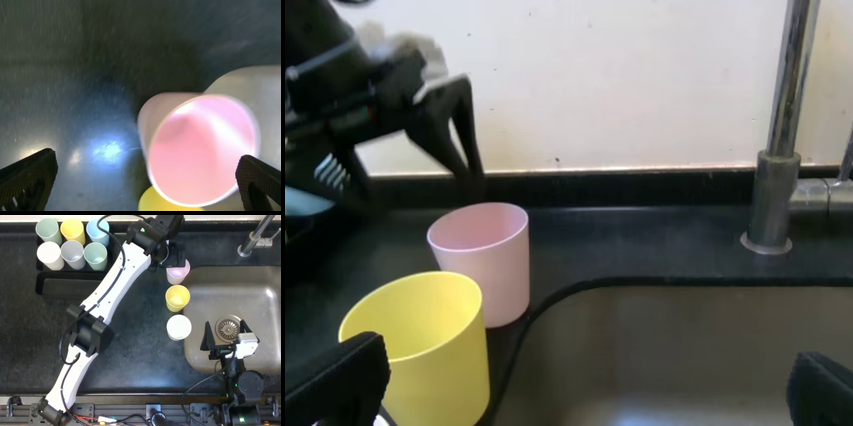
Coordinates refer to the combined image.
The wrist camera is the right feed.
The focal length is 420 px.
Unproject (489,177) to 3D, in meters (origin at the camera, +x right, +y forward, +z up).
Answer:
(-0.097, 0.516, 0.043)

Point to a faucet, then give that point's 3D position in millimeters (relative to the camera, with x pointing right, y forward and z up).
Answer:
(793, 114), at (191, 344, 84)

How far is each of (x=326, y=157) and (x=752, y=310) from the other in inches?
14.36

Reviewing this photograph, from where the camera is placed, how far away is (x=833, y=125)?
1.468 ft

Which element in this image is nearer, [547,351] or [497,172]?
[547,351]

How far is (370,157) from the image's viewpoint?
53.8cm

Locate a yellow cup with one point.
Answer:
(425, 348)

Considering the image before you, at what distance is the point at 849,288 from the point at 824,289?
0.02m

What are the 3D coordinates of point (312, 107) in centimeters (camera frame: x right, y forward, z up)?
(-15.1, 25.0, 6.2)

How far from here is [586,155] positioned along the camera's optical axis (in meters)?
0.50

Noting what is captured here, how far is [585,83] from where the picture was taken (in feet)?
1.51

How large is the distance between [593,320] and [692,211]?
0.18 meters

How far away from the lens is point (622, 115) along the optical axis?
47.2 centimetres

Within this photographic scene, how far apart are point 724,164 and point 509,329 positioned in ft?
1.02

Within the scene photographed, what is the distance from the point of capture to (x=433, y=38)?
46.1cm

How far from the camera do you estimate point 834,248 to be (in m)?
0.39

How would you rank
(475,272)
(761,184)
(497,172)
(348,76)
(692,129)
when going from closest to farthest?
(348,76) → (475,272) → (761,184) → (692,129) → (497,172)

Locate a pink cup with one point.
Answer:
[482,261]

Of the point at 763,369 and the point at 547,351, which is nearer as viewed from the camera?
the point at 547,351

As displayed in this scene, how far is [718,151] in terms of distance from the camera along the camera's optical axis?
0.47m
